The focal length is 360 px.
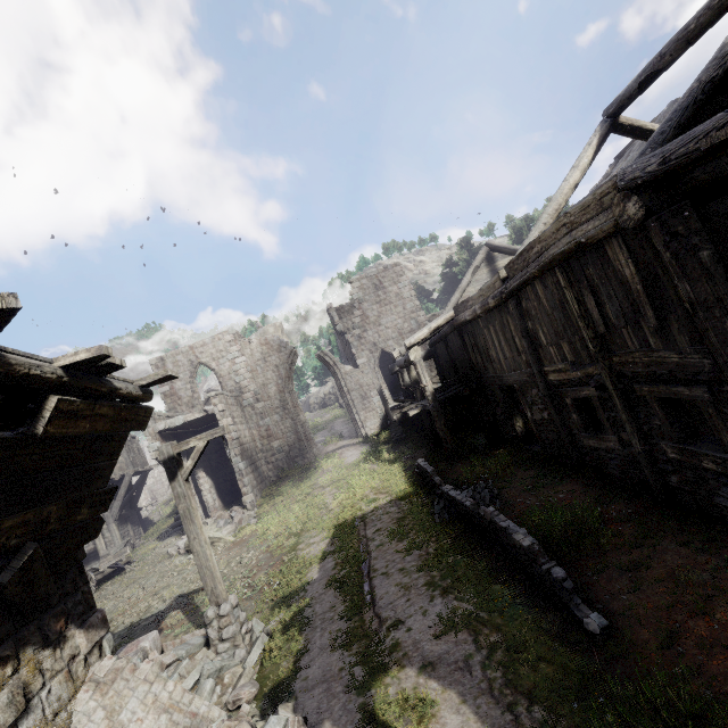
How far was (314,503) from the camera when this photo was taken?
51.5ft

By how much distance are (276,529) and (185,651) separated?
690 centimetres

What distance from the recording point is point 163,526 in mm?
27750

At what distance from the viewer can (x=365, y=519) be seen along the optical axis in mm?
11930

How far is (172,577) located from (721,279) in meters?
18.3

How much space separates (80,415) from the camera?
15.6 feet

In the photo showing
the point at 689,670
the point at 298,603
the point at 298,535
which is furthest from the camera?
the point at 298,535

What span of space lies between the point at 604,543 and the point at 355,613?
498cm

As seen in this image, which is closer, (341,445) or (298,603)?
(298,603)

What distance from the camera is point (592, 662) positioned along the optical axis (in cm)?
469

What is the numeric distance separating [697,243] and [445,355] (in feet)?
42.8

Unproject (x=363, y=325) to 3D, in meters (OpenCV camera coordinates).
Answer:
(-0.04, -2.78, 26.52)

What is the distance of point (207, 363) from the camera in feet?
81.3

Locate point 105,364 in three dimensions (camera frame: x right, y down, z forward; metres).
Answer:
(-3.48, 0.01, 4.89)

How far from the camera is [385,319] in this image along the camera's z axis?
87.7ft

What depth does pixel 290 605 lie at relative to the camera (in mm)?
8438

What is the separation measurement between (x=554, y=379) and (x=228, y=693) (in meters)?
9.62

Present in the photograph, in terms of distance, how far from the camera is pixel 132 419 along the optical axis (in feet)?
20.9

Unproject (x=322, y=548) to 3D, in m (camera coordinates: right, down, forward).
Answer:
(-1.23, 5.46, 10.75)

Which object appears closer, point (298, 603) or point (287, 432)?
point (298, 603)

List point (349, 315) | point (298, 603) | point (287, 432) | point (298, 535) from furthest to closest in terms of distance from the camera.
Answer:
point (349, 315)
point (287, 432)
point (298, 535)
point (298, 603)

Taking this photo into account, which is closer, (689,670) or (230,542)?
(689,670)

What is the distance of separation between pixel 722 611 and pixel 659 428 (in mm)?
2956
